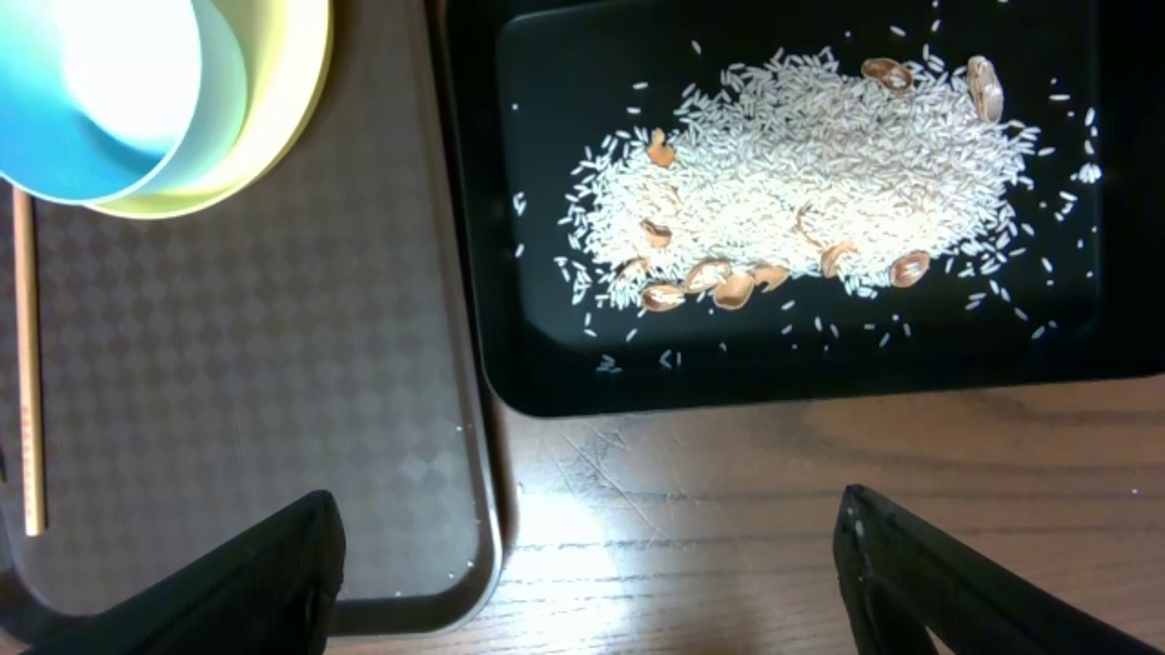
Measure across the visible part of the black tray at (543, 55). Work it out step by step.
Physical size ≈ 28.5 cm
Edges: (458, 208), (1152, 199)
Size in the image = sqrt((1152 - 458)^2 + (208 - 199)^2) = 694 px
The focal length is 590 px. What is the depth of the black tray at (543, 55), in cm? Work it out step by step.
Distance from the camera = focal length * physical size / size in the image = 590 * 28.5 / 694 = 24.2 cm
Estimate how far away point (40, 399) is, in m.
0.315
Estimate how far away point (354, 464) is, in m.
0.298
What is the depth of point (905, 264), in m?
0.256
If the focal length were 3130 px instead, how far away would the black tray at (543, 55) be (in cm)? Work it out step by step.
Distance from the camera = focal length * physical size / size in the image = 3130 * 28.5 / 694 = 128.5 cm
